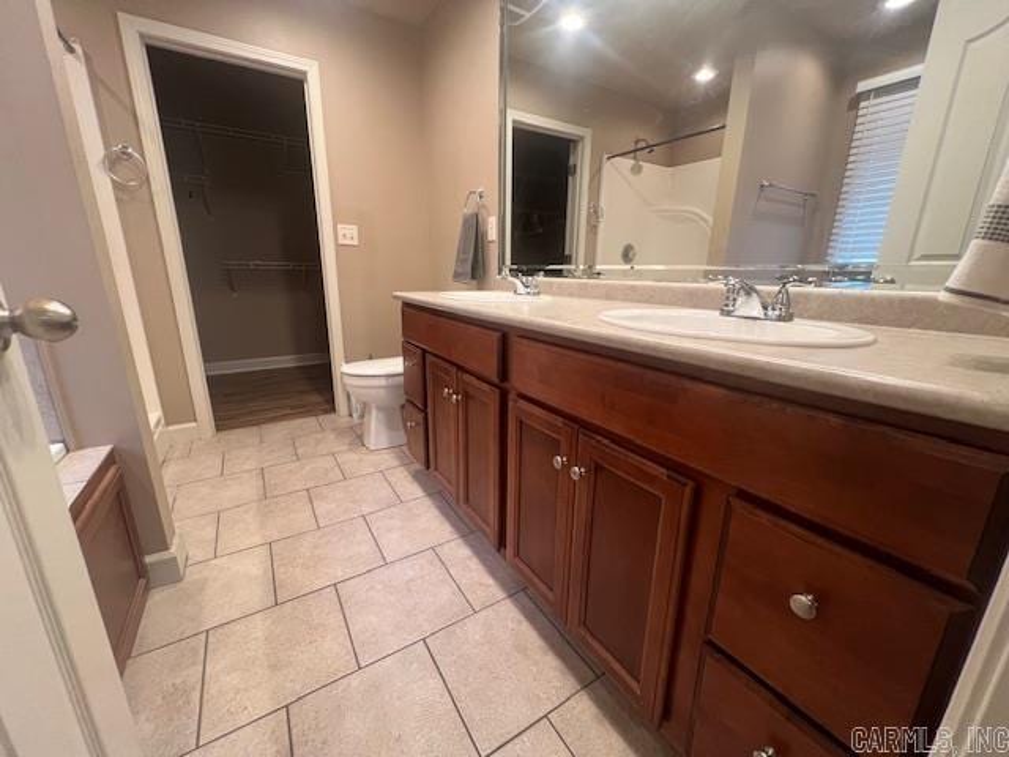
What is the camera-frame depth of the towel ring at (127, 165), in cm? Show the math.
Opposite edges: (124, 143), (124, 188)
Real span parallel to the image plane ≈ 21.1 cm
Span in pixels = 188 − 143 = 45 px
Focal length ≈ 400 px
Distance = focal length × real span ÷ span in pixels = 400 × 21.1 ÷ 45 = 187.6 cm
